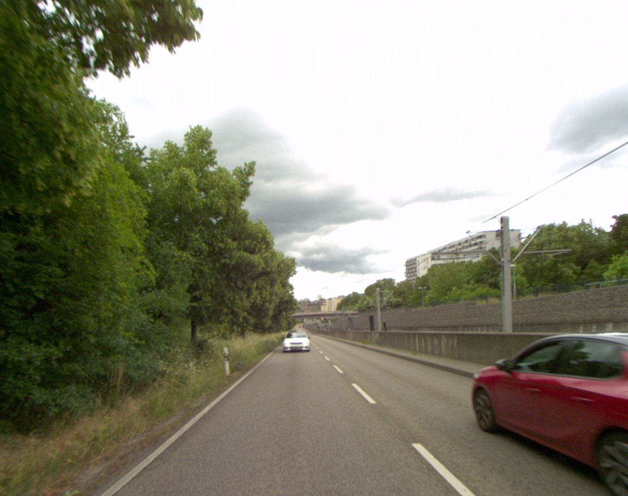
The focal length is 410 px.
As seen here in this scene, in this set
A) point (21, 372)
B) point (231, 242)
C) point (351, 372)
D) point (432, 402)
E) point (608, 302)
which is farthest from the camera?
point (608, 302)

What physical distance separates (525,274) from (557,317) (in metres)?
31.5

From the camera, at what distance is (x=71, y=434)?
536 cm

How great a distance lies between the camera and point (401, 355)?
1984 centimetres

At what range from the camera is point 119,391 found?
6998 millimetres

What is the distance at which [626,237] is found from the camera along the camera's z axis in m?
52.9

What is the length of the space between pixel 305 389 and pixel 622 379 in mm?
8221

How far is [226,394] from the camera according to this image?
1026 centimetres

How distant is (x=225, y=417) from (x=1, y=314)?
4.12 m

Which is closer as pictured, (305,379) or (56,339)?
(56,339)

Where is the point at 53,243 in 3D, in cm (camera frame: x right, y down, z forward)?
(-393, -6, 616)

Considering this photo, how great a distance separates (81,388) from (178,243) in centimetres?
996

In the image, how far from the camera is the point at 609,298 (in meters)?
20.8

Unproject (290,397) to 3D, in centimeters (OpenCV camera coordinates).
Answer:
(-60, 366, 957)

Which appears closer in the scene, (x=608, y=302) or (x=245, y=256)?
(x=245, y=256)

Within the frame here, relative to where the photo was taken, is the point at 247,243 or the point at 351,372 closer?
the point at 351,372

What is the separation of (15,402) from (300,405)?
5254mm

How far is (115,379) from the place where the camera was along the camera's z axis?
7.22 m

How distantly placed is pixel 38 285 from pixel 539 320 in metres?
27.9

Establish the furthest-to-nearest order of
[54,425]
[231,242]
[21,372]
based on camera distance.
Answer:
[231,242]
[54,425]
[21,372]

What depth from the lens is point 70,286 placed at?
6.25 meters

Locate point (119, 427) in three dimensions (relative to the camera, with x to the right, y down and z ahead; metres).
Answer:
(-3.24, 2.93, 6.19)

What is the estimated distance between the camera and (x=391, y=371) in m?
14.4
